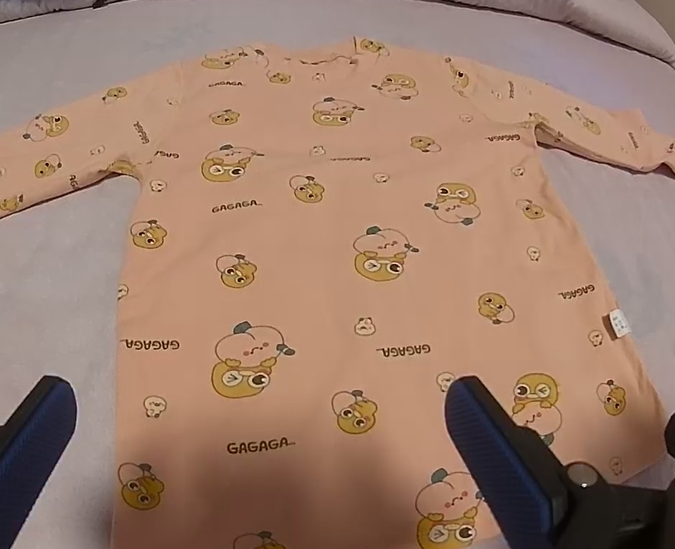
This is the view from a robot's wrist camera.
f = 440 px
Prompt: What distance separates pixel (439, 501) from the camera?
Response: Approximately 0.200 m.

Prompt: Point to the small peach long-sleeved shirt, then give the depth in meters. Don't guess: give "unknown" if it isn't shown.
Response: (336, 245), 0.285 m

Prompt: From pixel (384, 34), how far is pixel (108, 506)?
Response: Approximately 0.523 m.

